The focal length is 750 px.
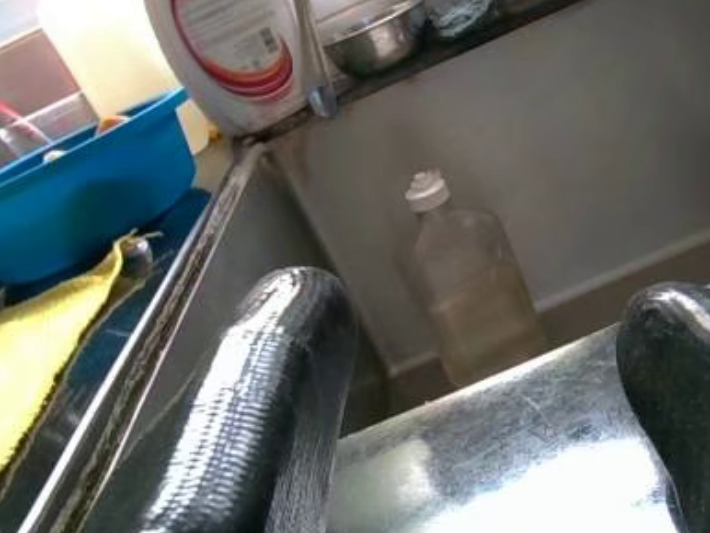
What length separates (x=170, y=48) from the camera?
54.5 cm

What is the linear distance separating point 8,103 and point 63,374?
1.324 feet

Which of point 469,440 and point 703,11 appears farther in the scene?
point 703,11

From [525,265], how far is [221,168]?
260mm

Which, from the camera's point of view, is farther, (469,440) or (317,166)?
(317,166)

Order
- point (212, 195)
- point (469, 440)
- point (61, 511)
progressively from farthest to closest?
point (212, 195) > point (61, 511) > point (469, 440)

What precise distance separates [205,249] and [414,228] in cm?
18.9

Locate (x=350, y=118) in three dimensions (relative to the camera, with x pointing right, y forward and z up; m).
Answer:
(-0.002, 0.564, 0.113)

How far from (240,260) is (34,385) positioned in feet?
0.486

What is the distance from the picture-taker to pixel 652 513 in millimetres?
99

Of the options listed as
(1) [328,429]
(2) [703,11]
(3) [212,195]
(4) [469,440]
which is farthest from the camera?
(2) [703,11]

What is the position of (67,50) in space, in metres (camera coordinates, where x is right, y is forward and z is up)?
(-0.213, 0.576, 0.162)

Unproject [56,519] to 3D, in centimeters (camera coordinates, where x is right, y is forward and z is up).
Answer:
(-7.5, 19.6, -6.4)

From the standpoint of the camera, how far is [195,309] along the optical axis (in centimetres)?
32.4

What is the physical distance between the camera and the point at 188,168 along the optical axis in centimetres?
46.0

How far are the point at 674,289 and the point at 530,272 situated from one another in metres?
0.538

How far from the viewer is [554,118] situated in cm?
56.4

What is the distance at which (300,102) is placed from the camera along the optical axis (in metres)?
0.557

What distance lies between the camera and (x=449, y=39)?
53.5cm

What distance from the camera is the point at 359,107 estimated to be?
56.1cm

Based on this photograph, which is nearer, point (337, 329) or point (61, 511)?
point (337, 329)

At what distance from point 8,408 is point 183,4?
0.353 meters

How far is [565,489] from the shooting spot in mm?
110
